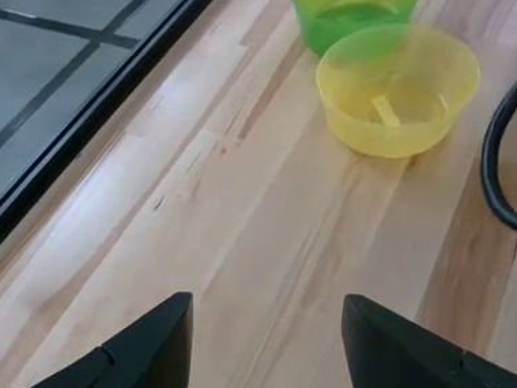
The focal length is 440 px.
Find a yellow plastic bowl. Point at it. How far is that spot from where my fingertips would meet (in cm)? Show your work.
Where the fingertips would meet: pixel (276, 316), depth ~ 11.0 cm
Yellow plastic bowl: pixel (397, 71), depth ~ 37.9 cm
Ahead = object depth - fingertip depth = 37.9 - 11.0 = 26.9 cm
Right of the fingertips ~ 13.0 cm
Down from the fingertips ~ -16.4 cm
Total distance = sqrt(ahead**2 + right**2 + down**2) = sqrt(26.9**2 + 13.0**2 + (-16.4)**2) = 34.1 cm
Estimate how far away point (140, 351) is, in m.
0.074
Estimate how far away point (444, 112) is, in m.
0.354
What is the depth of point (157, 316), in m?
0.091
